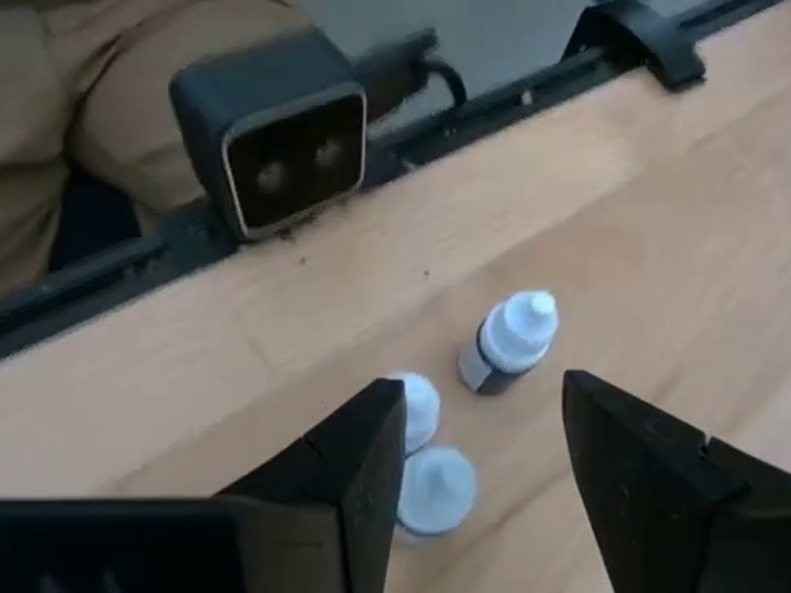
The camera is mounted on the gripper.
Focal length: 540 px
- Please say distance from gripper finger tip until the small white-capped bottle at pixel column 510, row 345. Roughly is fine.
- Close to 1in.
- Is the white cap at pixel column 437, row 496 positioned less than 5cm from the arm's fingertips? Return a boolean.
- true
